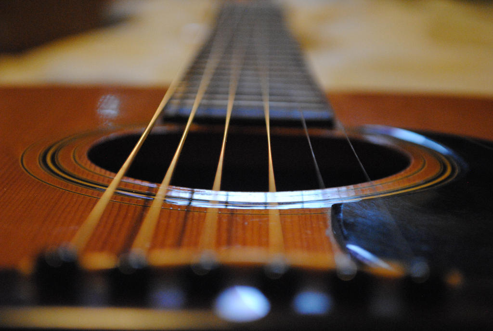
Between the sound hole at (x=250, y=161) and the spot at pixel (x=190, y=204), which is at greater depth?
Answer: the sound hole at (x=250, y=161)
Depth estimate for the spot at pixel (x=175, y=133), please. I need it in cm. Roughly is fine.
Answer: about 20 centimeters
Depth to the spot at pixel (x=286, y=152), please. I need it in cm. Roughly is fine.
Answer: about 20 centimeters
